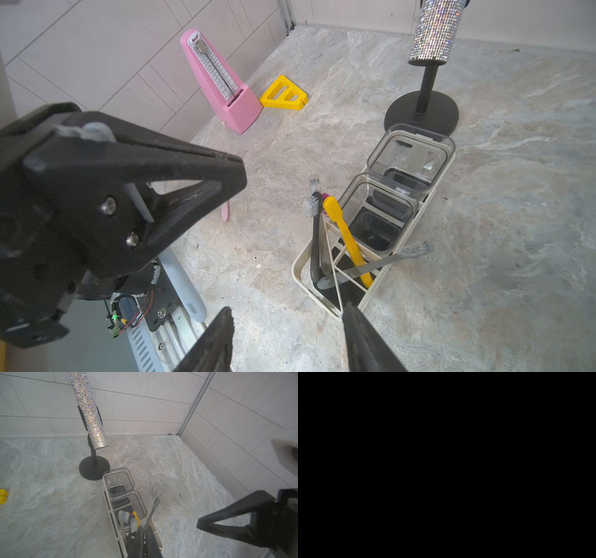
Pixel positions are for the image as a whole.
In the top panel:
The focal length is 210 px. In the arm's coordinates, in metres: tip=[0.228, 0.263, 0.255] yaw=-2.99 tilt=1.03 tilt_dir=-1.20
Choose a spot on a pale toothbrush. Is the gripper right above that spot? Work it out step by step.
Pale toothbrush: at (354, 271)
Spot straight below the gripper: (347, 325)
Gap right in the image ≈ 0.024 m
Gap up in the image ≈ 0.049 m
Image right, in the arm's axes = (cos(yaw), sin(yaw)) = (cos(-2.99), sin(-2.99)) = (-0.989, -0.151)
Image up, in the arm's axes = (-sin(yaw), cos(yaw)) = (0.151, -0.989)
Move = gap right * image right + gap up * image up = 0.024 * (-0.989, -0.151) + 0.049 * (0.151, -0.989) = (-0.016, -0.052) m
Goal = tip + move = (0.228, 0.263) + (-0.016, -0.052) = (0.212, 0.211) m
Distance to move = sqrt((-0.016)^2 + (-0.052)^2) = 0.054 m
Lined up (within 0.02 m)? 0.054 >= 0.02, so no
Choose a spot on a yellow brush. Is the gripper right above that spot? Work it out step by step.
Yellow brush: at (347, 238)
Spot straight below the gripper: (347, 325)
Gap right in the image ≈ 0.023 m
Gap up in the image ≈ 0.069 m
Image right, in the arm's axes = (cos(yaw), sin(yaw)) = (cos(-2.99), sin(-2.99)) = (-0.989, -0.151)
Image up, in the arm's axes = (-sin(yaw), cos(yaw)) = (0.151, -0.989)
Move = gap right * image right + gap up * image up = 0.023 * (-0.989, -0.151) + 0.069 * (0.151, -0.989) = (-0.012, -0.072) m
Goal = tip + move = (0.228, 0.263) + (-0.012, -0.072) = (0.216, 0.191) m
Distance to move = sqrt((-0.012)^2 + (-0.072)^2) = 0.073 m
Lined up (within 0.02 m)? 0.073 >= 0.02, so no
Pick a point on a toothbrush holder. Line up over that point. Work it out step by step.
Toothbrush holder: at (299, 274)
Spot straight below the gripper: (347, 325)
Gap right in the image ≈ -0.037 m
Gap up in the image ≈ 0.047 m
Image right, in the arm's axes = (cos(yaw), sin(yaw)) = (cos(-2.99), sin(-2.99)) = (-0.989, -0.151)
Image up, in the arm's axes = (-sin(yaw), cos(yaw)) = (0.151, -0.989)
Move = gap right * image right + gap up * image up = -0.037 * (-0.989, -0.151) + 0.047 * (0.151, -0.989) = (0.044, -0.041) m
Goal = tip + move = (0.228, 0.263) + (0.044, -0.041) = (0.272, 0.222) m
Distance to move = sqrt(0.044^2 + (-0.041)^2) = 0.060 m
Already lined up (within 0.02 m)? 0.060 >= 0.02, so no
